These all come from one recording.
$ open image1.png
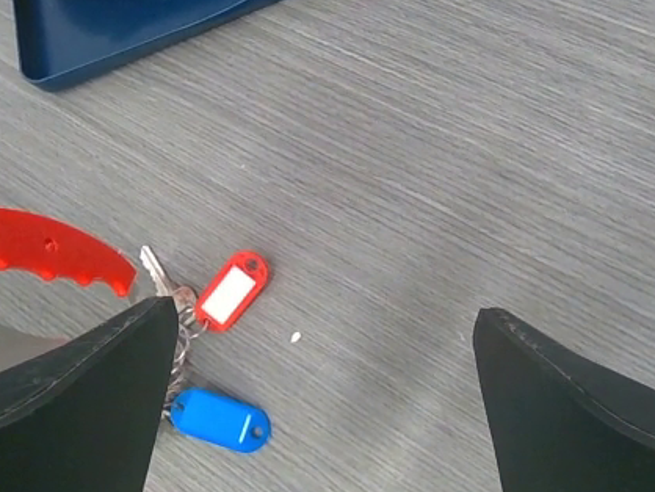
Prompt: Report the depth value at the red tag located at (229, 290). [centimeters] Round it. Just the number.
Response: 31

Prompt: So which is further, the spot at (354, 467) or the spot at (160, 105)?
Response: spot at (160, 105)

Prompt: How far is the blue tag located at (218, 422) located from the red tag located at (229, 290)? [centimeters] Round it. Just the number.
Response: 6

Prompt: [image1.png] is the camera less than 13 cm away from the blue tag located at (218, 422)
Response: no

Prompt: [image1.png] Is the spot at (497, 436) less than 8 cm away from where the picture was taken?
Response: no

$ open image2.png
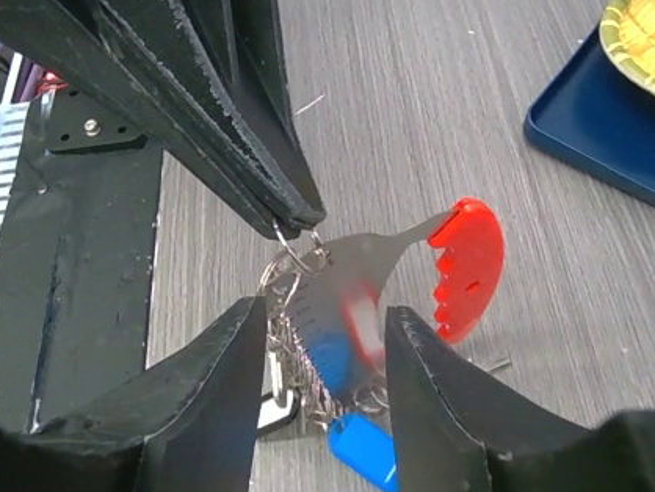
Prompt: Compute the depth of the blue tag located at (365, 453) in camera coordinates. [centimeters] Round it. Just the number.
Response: 27

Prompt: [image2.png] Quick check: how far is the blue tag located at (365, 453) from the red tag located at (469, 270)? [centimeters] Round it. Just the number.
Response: 10

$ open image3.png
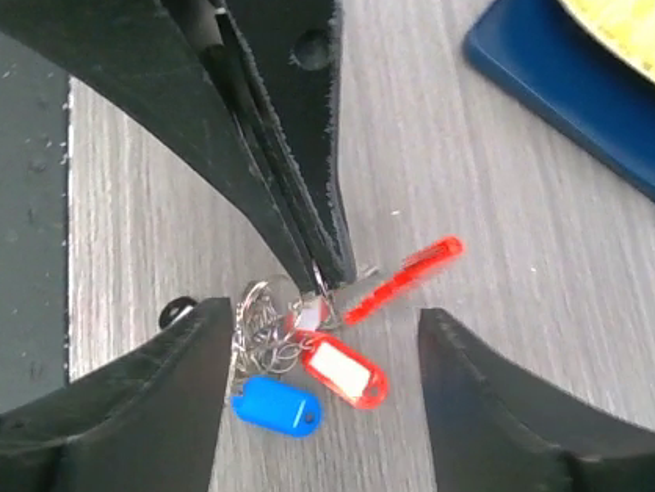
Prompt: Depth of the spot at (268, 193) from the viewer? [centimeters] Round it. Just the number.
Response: 13

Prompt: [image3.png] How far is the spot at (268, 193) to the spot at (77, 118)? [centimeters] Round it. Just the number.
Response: 24

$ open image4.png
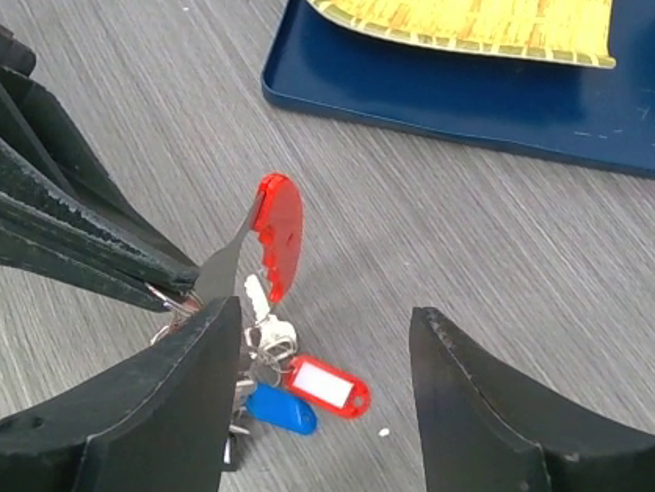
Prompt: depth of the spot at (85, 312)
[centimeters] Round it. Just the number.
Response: 35

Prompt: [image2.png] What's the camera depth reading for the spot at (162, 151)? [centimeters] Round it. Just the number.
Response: 40

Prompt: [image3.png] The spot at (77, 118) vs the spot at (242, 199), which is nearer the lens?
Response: spot at (242, 199)

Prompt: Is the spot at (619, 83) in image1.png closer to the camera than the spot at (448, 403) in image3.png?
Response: no

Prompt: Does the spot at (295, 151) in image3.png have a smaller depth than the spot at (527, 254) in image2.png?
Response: yes

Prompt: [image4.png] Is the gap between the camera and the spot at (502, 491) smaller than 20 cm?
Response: yes

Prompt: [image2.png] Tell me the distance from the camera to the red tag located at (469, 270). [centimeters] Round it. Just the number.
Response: 22

